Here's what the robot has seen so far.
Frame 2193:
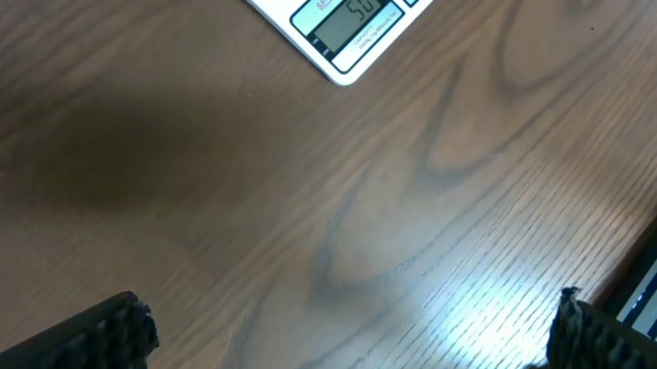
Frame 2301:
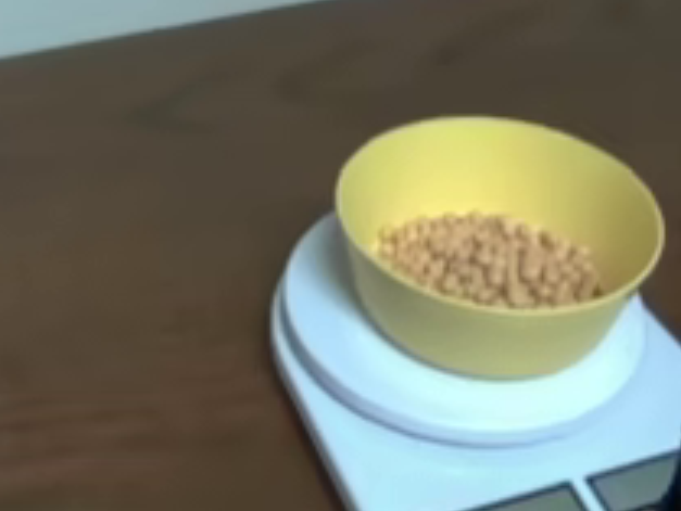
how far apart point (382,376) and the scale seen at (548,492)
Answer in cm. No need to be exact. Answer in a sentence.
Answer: The vector from point (382,376) to the scale seen at (548,492) has a length of 7 cm.
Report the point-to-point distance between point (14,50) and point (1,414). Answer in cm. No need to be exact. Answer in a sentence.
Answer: The direct distance between point (14,50) and point (1,414) works out to 31 cm.
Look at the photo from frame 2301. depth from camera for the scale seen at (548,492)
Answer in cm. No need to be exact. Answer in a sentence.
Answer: The distance between the lens and the scale seen at (548,492) is 39 cm.
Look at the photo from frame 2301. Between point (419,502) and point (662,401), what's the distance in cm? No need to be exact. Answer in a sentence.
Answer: The distance separating point (419,502) and point (662,401) is roughly 11 cm.
